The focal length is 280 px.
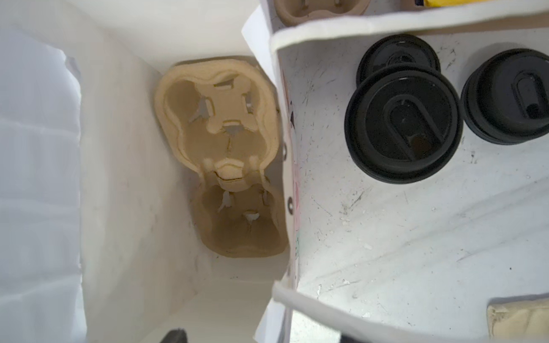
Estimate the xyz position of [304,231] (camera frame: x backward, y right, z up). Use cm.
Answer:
(-35.0, 3.6, -6.9)

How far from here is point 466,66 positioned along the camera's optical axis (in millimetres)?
334

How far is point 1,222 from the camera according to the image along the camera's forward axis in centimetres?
12.3

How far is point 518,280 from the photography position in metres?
0.310

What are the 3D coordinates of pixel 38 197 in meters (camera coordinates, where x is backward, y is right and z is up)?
(-0.137, -0.119, -0.013)

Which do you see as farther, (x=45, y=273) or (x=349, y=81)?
(x=349, y=81)

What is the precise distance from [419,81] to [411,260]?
19.6cm

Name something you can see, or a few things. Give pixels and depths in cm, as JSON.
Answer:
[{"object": "pulp cup carrier", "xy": [225, 144], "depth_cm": 26.9}, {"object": "takeout coffee", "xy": [402, 124], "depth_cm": 22.3}, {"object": "paper bag", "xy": [34, 154], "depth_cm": 13.6}]

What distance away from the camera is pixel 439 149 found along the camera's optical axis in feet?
0.718

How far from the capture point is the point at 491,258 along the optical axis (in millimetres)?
316

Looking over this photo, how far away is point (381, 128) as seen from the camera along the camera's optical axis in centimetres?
22.8

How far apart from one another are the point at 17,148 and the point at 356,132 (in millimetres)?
218

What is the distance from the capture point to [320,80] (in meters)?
0.360

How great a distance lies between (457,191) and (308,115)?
0.609 feet

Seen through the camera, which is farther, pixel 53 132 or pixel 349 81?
pixel 349 81

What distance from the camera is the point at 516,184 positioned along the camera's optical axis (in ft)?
1.040

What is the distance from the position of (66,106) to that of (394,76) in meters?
0.221

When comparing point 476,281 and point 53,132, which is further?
point 476,281
